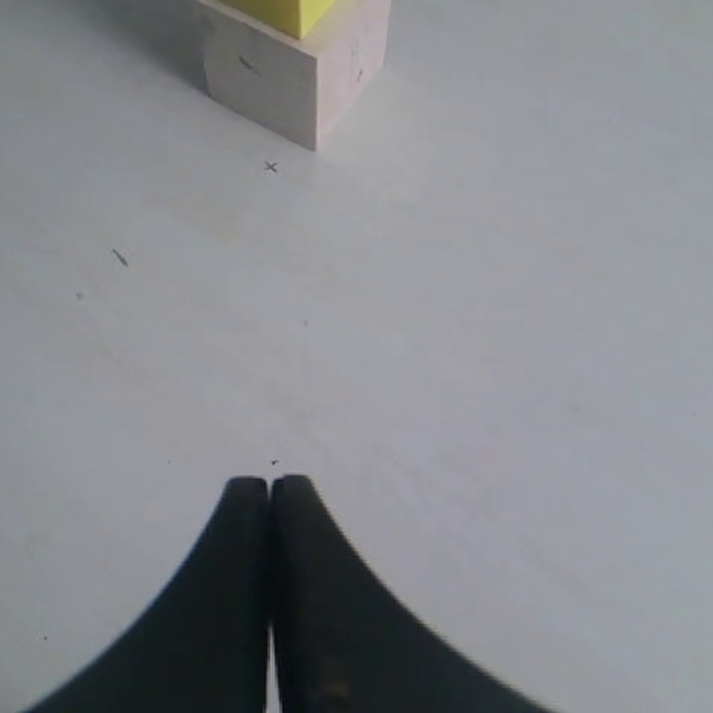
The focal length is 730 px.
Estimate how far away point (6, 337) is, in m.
0.416
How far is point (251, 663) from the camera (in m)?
0.068
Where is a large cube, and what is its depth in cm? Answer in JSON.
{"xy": [293, 72], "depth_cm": 39.8}
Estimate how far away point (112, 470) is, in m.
0.381
